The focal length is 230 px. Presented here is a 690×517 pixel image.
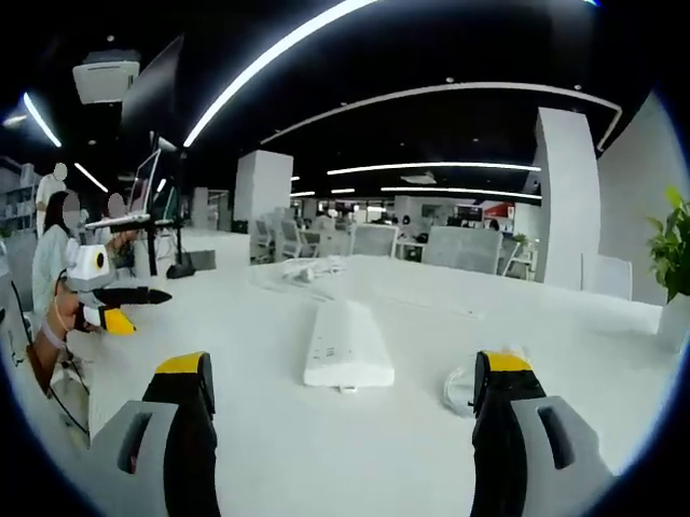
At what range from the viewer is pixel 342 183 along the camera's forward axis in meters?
5.028

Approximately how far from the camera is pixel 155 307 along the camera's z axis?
32.1cm

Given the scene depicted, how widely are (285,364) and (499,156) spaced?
4.590 meters

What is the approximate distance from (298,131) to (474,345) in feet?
14.848

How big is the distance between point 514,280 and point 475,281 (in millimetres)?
241

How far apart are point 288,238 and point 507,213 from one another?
4066 mm

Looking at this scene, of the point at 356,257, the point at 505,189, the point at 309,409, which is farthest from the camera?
the point at 505,189

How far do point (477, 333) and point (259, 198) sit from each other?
4719mm

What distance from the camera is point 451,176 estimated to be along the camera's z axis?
13.459ft

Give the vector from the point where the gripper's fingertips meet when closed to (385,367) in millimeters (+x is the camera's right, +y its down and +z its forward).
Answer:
(30, 55, 79)

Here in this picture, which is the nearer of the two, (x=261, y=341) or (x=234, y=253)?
(x=261, y=341)

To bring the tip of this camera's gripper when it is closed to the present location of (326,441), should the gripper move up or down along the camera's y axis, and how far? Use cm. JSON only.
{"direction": "down", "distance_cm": 9.0}

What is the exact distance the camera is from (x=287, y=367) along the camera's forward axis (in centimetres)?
23.2

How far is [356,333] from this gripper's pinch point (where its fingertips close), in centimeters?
15.0

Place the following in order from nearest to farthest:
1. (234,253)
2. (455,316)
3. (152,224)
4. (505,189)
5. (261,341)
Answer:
(261,341) → (455,316) → (152,224) → (234,253) → (505,189)

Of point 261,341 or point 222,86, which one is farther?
point 222,86

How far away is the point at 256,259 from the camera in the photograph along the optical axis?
4152mm

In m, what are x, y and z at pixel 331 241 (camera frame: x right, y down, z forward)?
(-0.169, -0.210, 3.093)

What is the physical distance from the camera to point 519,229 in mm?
3274

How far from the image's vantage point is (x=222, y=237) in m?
1.961

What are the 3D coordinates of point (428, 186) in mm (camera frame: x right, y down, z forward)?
(1770, -1476, 4396)

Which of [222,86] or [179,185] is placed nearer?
[179,185]

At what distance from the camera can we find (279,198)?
4.713m

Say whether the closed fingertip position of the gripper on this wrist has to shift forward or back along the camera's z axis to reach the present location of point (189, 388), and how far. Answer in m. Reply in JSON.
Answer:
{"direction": "back", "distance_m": 0.064}

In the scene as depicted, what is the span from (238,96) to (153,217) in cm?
299.5

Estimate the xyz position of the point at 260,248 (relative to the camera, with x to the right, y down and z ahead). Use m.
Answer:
(-1.668, -0.180, 4.349)

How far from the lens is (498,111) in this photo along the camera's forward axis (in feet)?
6.850
